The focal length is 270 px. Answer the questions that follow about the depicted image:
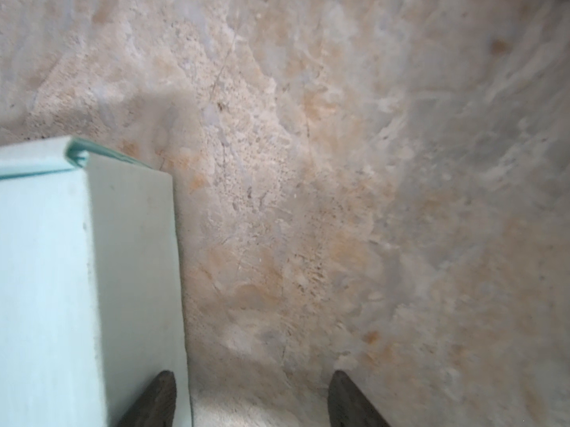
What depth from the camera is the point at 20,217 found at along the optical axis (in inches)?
2.69

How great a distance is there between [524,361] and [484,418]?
0.022 m

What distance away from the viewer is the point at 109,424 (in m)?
0.065

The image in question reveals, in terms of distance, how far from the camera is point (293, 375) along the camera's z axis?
99 millimetres

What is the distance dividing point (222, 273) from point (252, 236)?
1.8cm

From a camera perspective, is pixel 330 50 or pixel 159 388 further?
pixel 330 50

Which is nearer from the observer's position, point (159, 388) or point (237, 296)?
point (159, 388)

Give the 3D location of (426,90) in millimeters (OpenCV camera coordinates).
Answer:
(45, -37, 98)

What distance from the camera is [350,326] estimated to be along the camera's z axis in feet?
0.321

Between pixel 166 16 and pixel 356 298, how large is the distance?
127 mm

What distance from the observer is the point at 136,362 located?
76 mm

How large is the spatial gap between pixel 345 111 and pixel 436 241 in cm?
5.2

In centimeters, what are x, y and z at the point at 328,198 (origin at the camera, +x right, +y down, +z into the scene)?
(1.5, -0.4, 10.0)

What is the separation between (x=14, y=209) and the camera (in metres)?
0.069

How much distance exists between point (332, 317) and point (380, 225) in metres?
0.035

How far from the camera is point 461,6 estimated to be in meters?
0.098

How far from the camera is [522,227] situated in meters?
0.094

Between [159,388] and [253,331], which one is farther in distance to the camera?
[253,331]

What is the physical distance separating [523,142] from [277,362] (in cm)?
10.5

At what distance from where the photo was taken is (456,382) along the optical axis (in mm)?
94

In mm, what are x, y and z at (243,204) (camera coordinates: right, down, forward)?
(-17, -3, 103)
